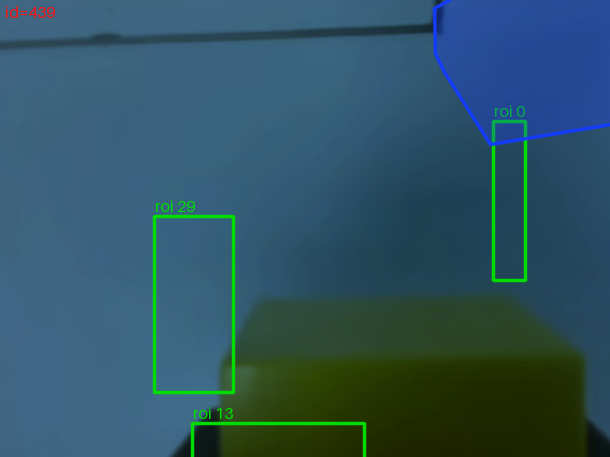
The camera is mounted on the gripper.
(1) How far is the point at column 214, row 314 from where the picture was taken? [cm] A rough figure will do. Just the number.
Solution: 24
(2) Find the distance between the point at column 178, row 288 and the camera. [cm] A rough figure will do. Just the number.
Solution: 24
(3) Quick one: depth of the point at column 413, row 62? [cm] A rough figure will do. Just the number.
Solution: 24
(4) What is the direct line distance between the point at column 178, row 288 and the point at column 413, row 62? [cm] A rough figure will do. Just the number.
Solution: 10
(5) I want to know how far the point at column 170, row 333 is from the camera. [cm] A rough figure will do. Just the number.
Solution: 24
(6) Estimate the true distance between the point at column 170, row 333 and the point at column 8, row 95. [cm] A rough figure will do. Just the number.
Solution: 9
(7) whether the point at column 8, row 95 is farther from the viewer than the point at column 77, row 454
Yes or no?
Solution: yes
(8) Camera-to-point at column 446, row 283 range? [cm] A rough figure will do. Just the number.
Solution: 24
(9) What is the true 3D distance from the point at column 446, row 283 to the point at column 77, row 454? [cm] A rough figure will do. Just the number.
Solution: 15
